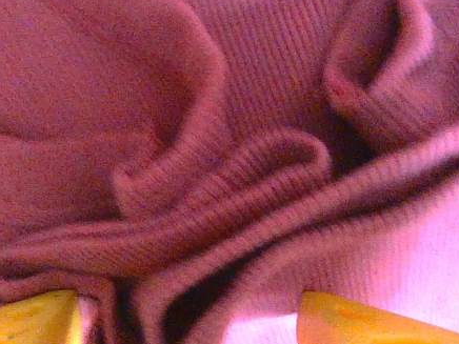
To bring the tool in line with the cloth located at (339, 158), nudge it right.
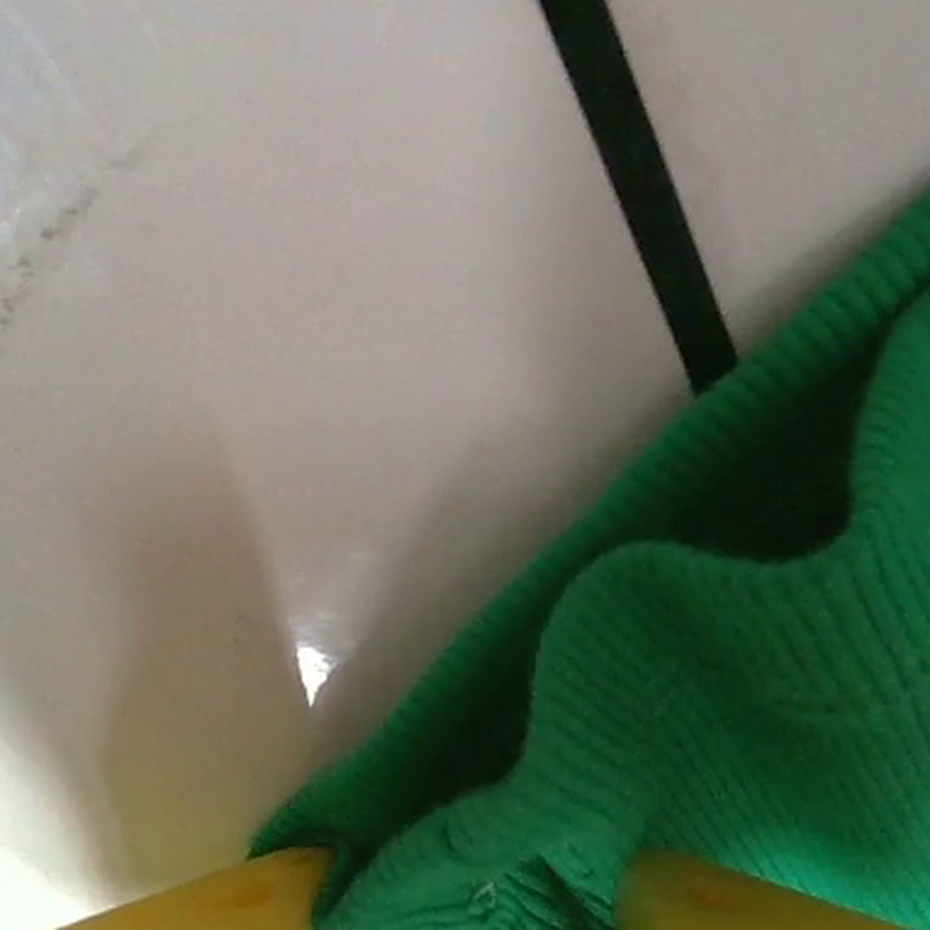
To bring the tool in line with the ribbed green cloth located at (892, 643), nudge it right.
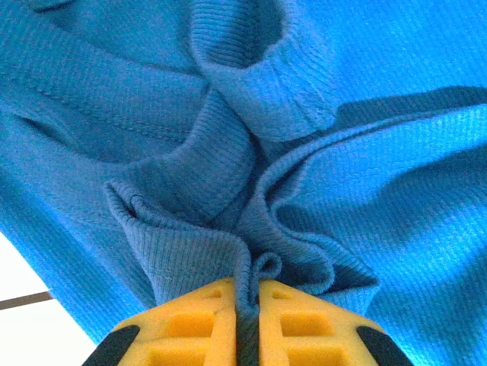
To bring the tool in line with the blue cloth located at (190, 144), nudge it left.
